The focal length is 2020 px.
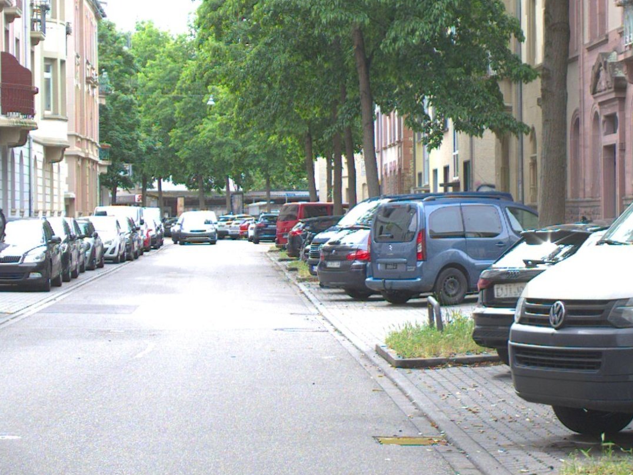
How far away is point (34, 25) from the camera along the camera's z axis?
6557cm

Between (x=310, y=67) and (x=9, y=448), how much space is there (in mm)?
49207

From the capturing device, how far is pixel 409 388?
60.2 feet

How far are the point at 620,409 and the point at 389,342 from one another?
13.2 meters

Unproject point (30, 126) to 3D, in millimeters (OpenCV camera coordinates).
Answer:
(-8440, -3267, 59415)

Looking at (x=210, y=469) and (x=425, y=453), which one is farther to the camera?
(x=425, y=453)

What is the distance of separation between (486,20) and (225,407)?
112 ft

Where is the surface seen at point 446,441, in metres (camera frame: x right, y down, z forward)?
(0.92, 1.43, 14.28)

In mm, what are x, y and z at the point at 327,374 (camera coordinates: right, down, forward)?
(110, 1327, 19674)

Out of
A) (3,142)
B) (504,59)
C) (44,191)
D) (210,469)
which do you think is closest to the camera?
(210,469)

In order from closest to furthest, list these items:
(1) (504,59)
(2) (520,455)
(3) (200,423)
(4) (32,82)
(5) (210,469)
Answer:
(5) (210,469), (2) (520,455), (3) (200,423), (1) (504,59), (4) (32,82)

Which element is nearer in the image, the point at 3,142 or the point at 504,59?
the point at 504,59

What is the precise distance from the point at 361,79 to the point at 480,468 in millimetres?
45908

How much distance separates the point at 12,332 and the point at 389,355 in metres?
6.16

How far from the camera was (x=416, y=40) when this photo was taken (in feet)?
149

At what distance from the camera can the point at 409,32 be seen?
4567 centimetres

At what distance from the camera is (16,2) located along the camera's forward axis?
193 ft

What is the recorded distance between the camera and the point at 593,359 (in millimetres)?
12609

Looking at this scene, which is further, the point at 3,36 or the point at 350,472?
the point at 3,36

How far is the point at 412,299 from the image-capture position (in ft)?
115

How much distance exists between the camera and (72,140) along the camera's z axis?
74.1m

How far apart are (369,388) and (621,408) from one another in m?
6.02

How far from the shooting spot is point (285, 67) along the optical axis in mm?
57614
